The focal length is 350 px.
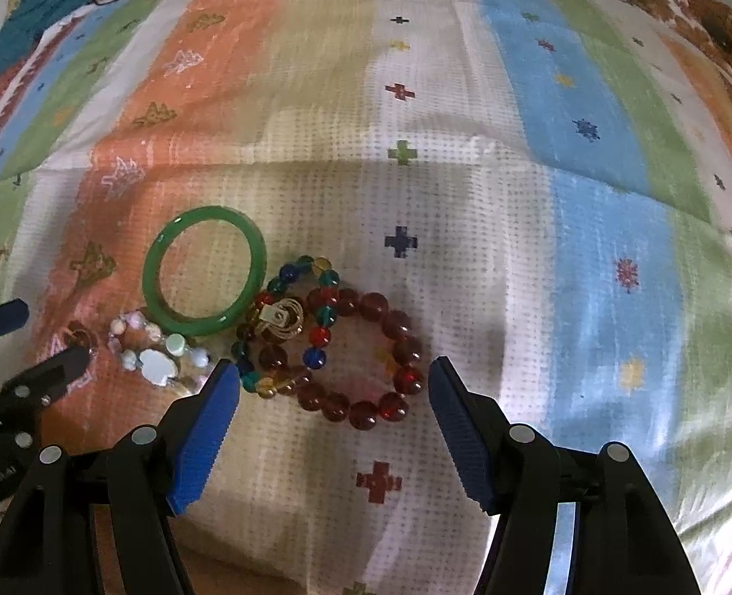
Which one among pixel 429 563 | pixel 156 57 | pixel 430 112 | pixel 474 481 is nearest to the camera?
pixel 474 481

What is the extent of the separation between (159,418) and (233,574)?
90 mm

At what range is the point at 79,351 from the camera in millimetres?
125

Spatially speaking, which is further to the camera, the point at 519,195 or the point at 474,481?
the point at 519,195

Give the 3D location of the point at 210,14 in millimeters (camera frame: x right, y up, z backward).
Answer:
(-155, 293, -248)

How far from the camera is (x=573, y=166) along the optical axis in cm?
18.8

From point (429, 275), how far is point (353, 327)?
4.4 centimetres

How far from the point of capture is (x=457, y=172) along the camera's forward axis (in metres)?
0.181

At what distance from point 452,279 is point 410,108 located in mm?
115

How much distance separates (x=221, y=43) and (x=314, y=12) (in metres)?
0.090

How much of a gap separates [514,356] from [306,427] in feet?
0.334

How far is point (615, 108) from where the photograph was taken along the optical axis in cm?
21.0

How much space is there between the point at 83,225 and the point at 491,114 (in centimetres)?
28.6

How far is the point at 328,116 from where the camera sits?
0.196 m

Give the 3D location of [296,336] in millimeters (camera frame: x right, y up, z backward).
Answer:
(-32, -19, -162)

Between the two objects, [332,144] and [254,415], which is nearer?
[254,415]

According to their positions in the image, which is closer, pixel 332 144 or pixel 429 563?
pixel 429 563

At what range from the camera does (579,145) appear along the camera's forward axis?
194mm

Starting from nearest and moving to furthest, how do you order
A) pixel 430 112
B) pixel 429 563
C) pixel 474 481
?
pixel 474 481 < pixel 429 563 < pixel 430 112

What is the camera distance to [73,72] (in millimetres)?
241

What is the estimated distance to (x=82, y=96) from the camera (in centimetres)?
22.2

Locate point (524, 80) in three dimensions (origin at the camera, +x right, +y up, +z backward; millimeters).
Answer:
(125, 162, -212)

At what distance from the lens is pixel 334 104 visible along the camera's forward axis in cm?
20.0
